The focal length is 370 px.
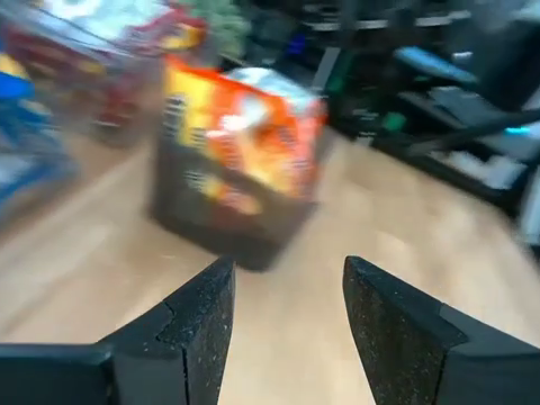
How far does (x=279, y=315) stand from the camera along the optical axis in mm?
279

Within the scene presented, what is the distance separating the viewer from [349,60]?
0.546 m

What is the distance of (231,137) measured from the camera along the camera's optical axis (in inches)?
9.46

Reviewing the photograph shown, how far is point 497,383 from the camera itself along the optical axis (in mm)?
47

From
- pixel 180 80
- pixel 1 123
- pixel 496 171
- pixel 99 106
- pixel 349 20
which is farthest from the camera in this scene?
pixel 496 171

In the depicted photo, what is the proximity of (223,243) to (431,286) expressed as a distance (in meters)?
0.246

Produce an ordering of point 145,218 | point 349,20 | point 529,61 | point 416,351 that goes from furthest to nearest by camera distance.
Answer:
point 529,61
point 349,20
point 145,218
point 416,351

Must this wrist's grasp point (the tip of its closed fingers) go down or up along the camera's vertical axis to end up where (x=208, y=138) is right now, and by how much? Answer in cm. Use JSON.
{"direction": "up", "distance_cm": 6.3}

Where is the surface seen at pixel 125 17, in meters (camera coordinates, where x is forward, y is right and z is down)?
(0.350, -0.142, -0.181)

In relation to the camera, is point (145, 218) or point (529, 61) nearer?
point (145, 218)

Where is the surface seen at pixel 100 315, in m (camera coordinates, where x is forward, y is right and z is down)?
(0.218, -0.104, 0.070)

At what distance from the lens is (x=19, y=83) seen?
0.639 ft

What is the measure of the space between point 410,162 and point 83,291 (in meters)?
0.647

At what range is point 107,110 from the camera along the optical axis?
36.5cm

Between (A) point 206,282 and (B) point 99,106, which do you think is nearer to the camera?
(A) point 206,282

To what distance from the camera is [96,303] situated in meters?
0.223

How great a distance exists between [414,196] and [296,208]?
39.8 cm

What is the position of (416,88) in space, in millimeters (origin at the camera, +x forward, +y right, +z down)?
(1071, 423, -330)

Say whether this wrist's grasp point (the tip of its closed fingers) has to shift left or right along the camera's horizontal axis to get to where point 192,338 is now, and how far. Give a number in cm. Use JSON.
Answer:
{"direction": "left", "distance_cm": 1.9}

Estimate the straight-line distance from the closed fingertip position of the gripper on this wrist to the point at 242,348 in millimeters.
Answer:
155

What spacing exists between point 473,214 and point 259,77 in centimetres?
49.6

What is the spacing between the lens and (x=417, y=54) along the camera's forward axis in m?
1.098

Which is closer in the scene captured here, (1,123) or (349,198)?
(1,123)

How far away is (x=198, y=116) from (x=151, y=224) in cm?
10.7

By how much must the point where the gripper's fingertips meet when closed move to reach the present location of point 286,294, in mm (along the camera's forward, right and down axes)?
(191, 8, 55)

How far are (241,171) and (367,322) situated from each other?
0.175 m

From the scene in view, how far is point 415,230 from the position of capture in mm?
500
